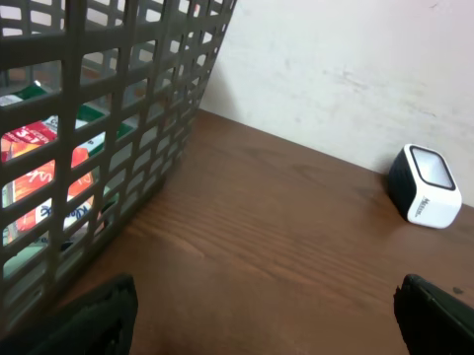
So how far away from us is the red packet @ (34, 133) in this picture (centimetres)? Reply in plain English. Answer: The red packet @ (34, 133) appears at a camera distance of 29.0 cm.
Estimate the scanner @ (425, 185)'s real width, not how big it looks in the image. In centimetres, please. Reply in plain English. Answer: In reality, the scanner @ (425, 185) is 12.3 cm wide.
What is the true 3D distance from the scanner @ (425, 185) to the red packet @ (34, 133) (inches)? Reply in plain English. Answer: The vector from the scanner @ (425, 185) to the red packet @ (34, 133) has a length of 19.7 in.
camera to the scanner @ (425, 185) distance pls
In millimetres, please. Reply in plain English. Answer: The depth of the scanner @ (425, 185) is 489 mm.
